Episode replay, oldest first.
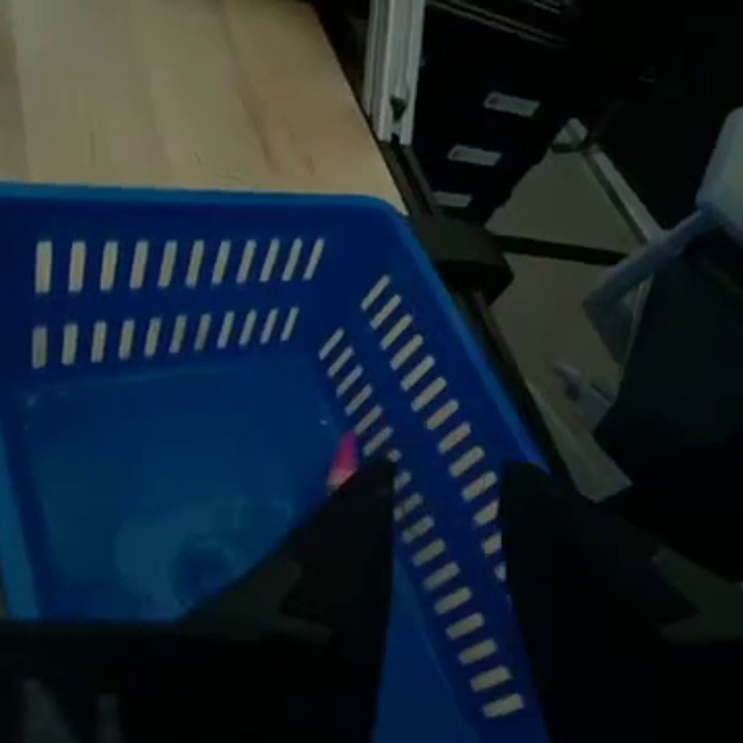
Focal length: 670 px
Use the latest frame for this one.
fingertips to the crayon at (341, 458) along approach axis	80 mm
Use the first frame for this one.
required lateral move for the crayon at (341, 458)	Left
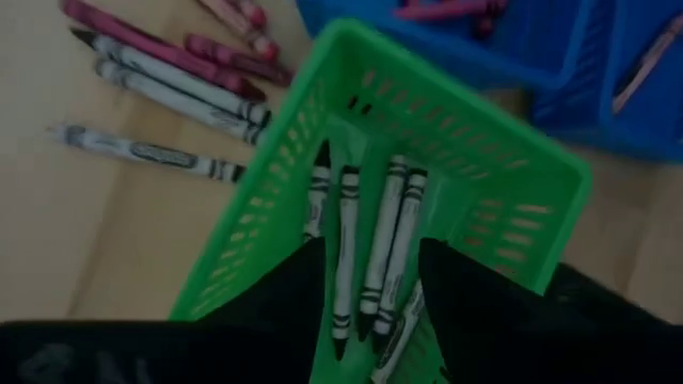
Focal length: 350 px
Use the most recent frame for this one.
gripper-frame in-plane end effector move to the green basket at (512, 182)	Right 64 mm, up 9 mm
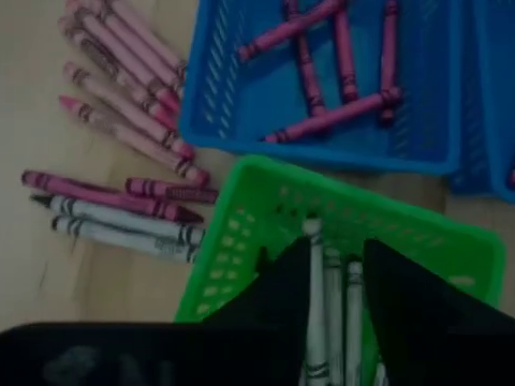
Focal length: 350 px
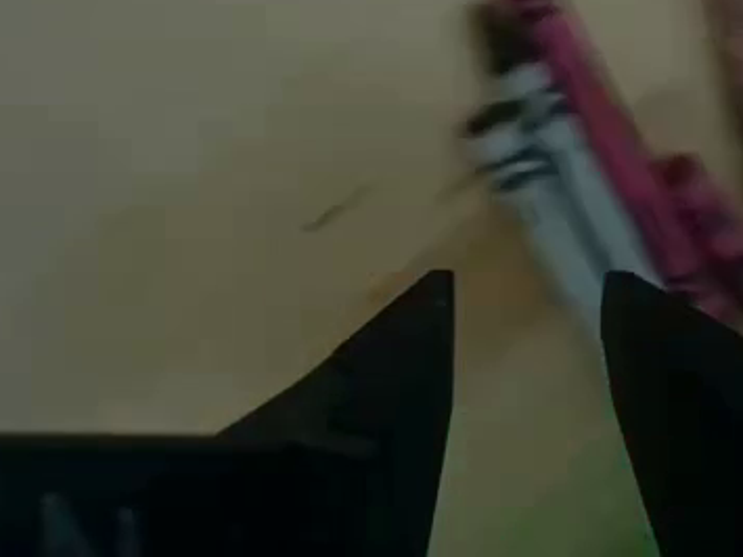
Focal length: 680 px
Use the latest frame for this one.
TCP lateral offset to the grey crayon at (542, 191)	Right 3 mm
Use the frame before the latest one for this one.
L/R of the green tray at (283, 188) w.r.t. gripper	Left
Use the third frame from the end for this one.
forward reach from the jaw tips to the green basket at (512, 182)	48 mm
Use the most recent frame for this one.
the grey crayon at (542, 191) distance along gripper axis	19 mm
